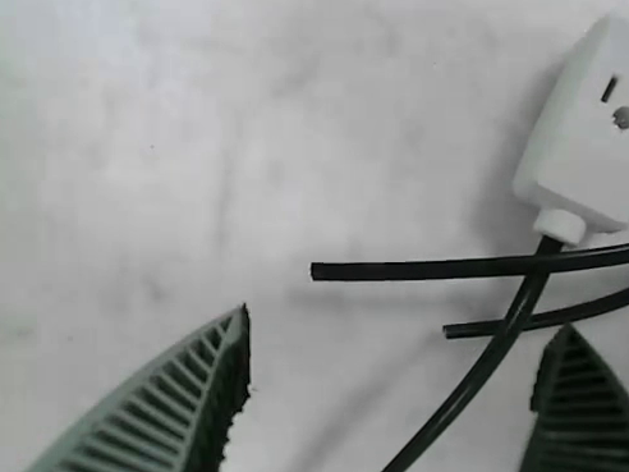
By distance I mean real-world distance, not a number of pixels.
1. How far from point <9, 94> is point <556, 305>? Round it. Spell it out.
Six inches
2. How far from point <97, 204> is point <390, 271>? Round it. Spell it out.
Three inches
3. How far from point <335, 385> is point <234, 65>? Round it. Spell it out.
Three inches
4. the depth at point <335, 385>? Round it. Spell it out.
Six inches
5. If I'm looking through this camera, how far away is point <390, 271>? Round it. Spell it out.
Six inches
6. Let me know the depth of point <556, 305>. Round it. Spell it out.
Six inches
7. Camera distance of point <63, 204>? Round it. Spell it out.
Six inches
